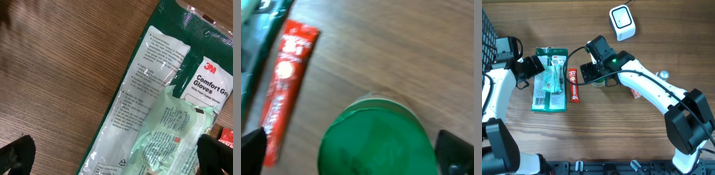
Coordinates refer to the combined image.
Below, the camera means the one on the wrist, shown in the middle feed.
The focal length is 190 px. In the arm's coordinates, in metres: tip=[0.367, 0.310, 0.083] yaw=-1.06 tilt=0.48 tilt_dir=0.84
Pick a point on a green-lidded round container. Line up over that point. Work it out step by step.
Green-lidded round container: at (376, 139)
Spot straight below the gripper: (352, 135)
Gap right in the picture ≈ 0.013 m
Gap up in the picture ≈ -0.002 m
Picture right, in the arm's axes = (cos(yaw), sin(yaw)) = (cos(-1.06), sin(-1.06)) = (0.489, -0.872)
Picture up, in the arm's axes = (-sin(yaw), cos(yaw)) = (0.872, 0.489)
Move = gap right × picture right + gap up × picture up = 0.013 × (0.489, -0.872) + (-0.002) × (0.872, 0.489) = (0.005, -0.012) m
Target = tip + move = (0.367, 0.310) + (0.005, -0.012) = (0.372, 0.298) m
Distance to move = √(0.005² + (-0.012)²) = 0.013 m
Lined up already (within 0.02 m)? 0.013 < 0.02, so yes
